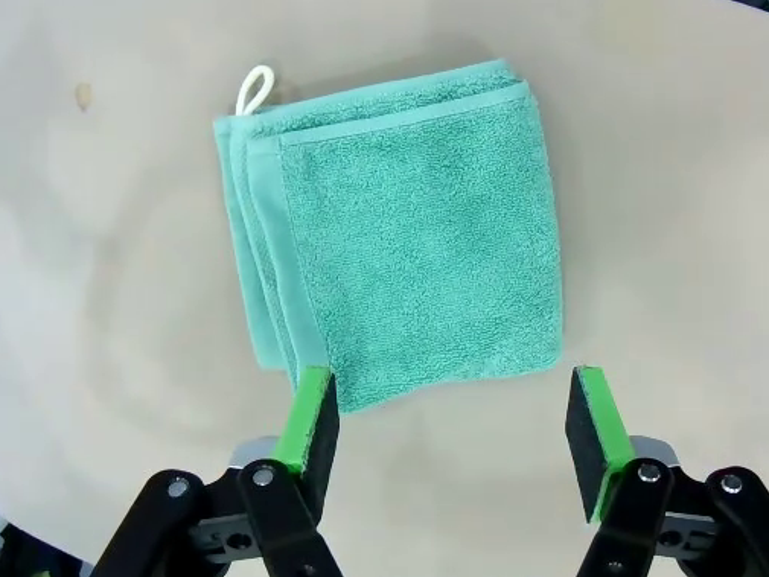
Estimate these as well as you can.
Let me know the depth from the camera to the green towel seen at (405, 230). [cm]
29.7 centimetres.
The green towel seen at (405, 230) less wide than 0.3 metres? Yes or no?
Yes.
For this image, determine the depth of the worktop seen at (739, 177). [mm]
293 millimetres.
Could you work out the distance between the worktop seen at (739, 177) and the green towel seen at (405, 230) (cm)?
19.9 centimetres.
